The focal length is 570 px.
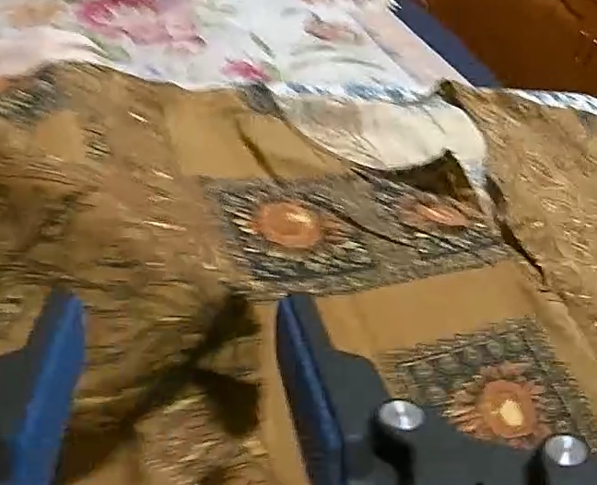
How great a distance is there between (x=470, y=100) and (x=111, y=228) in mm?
377

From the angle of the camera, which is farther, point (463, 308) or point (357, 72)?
point (357, 72)

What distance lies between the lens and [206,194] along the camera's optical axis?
0.980 feet

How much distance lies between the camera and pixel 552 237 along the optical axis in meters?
0.36

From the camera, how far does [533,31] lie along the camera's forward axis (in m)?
1.69

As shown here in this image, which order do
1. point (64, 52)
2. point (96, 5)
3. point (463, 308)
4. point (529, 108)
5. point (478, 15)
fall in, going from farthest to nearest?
point (478, 15) → point (96, 5) → point (64, 52) → point (529, 108) → point (463, 308)

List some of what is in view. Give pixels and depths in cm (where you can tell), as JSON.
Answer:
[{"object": "bed", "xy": [115, 20], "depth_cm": 107.5}, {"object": "garment", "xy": [189, 269]}]

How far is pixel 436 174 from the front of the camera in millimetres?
365

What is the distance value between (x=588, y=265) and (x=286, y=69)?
82.2 centimetres

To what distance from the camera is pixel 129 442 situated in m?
0.19

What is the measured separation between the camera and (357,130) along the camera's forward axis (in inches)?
15.84

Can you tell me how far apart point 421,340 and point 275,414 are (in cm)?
8.8

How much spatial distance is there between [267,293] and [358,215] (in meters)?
0.09

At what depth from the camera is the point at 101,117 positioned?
0.28 m

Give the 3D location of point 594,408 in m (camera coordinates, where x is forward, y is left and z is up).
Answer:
(0.265, -0.161, -0.091)

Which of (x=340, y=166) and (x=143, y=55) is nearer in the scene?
(x=340, y=166)

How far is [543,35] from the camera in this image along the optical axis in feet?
5.44

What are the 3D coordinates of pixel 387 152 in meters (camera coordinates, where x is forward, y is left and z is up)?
(0.395, -0.064, 0.062)
